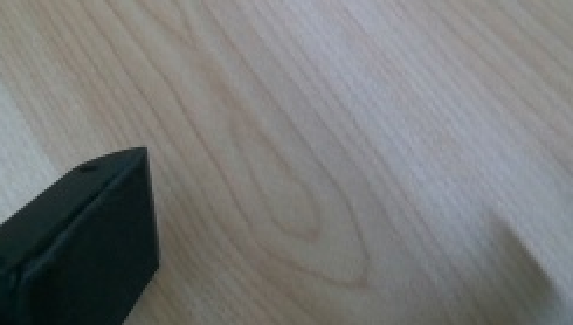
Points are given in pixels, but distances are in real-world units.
### how far apart point (90, 64) and point (302, 3)
5.2 cm

### How far is point (256, 321) away from point (288, 213)?
2.2 cm

### Would point (410, 24) be more than 6.7 cm from the camera in this shot? Answer yes or no.
Yes

### At what distance from the camera does point (256, 321) appear?
10.2 cm

### I want to know how far point (288, 213) is from the camera.
10.9 cm

### what depth is point (8, 209) at
10.7 cm

